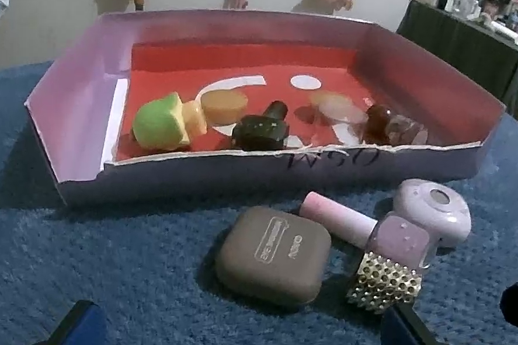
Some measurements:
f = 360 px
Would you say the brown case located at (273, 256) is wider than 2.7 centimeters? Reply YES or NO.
YES

